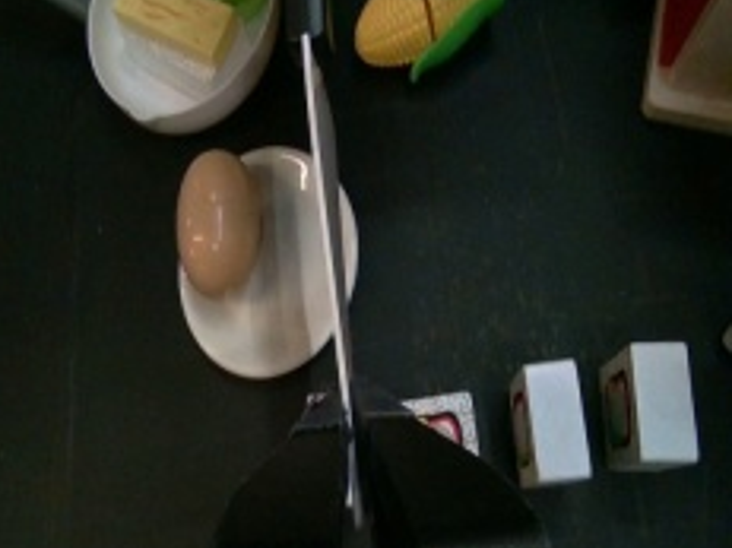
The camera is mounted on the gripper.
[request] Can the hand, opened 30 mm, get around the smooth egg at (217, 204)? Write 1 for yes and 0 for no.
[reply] 0
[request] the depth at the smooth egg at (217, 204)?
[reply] about 270 mm
